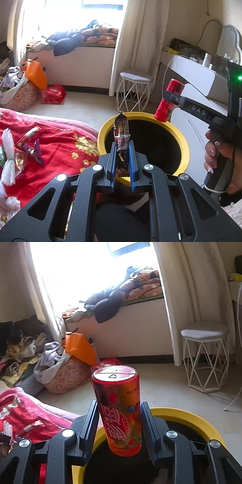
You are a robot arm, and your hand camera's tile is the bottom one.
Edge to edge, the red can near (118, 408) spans 0.03 m.
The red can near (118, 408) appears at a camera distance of 0.10 m.
